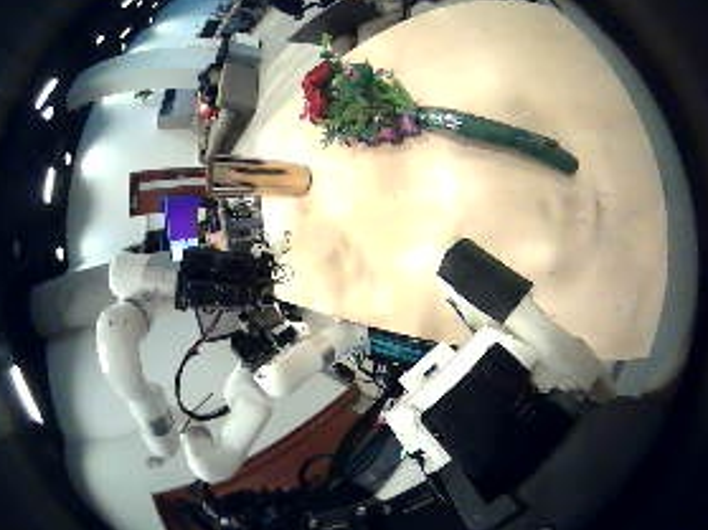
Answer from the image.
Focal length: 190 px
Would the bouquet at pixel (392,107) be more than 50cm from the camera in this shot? no
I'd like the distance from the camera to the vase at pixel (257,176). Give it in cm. 41.4cm
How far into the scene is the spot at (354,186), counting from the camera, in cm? 44.5cm
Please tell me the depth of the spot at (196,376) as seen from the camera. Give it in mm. 1341mm
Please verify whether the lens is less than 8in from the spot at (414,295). no
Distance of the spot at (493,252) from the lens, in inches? 11.2in
